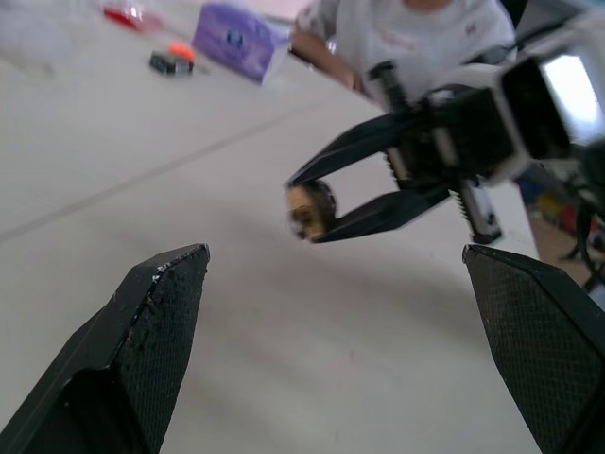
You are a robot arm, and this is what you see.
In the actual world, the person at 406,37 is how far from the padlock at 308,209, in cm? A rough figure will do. 79 cm
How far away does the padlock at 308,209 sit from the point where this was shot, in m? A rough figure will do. 0.18 m
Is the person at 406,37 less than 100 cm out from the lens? yes
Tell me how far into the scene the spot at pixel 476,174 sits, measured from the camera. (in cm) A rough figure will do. 18 cm
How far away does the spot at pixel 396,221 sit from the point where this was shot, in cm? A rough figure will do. 19 cm
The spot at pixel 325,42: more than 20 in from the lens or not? yes
